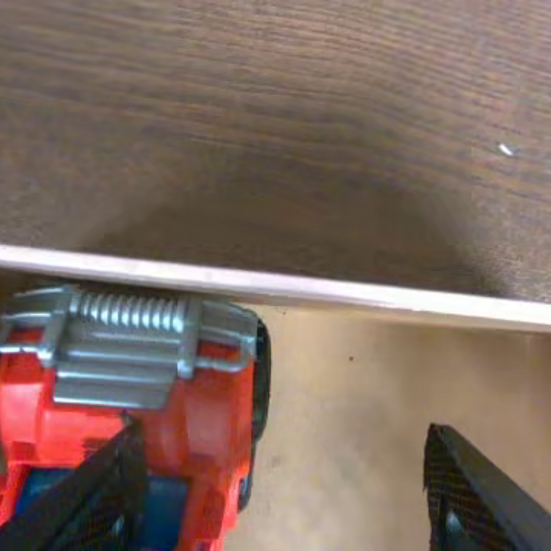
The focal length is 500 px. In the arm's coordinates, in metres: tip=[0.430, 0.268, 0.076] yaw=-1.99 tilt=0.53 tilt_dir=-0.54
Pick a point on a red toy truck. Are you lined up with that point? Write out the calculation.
Red toy truck: pixel (130, 381)
Where the gripper would land: (256, 392)
Offset right in the image ~ -0.030 m
Offset up in the image ~ 0.013 m
Image right, in the arm's axes = (cos(yaw), sin(yaw)) = (cos(-1.99), sin(-1.99)) = (-0.407, -0.913)
Image up, in the arm's axes = (-sin(yaw), cos(yaw)) = (0.913, -0.407)
Move = offset right * image right + offset up * image up = -0.030 * (-0.407, -0.913) + 0.013 * (0.913, -0.407) = (0.024, 0.022) m
New position = tip + move = (0.430, 0.268) + (0.024, 0.022) = (0.454, 0.290) m
Length of the move = sqrt(0.024**2 + 0.022**2) = 0.033 m
Lined up (within 0.02 m)? 0.033 >= 0.02, so no
